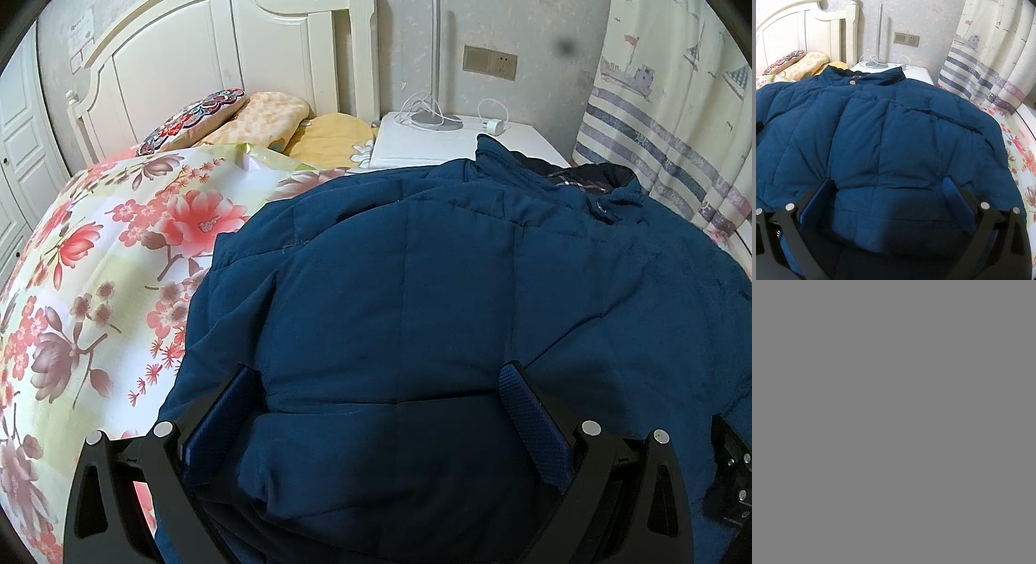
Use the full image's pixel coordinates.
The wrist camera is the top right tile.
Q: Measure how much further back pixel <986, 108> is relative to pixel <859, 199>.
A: 0.208 metres
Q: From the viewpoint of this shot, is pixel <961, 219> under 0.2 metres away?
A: Yep
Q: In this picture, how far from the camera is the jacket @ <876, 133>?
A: 0.113 metres
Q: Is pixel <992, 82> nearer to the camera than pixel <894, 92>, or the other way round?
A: Pixel <894, 92>
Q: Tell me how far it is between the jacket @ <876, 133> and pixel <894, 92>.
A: 0.102 metres
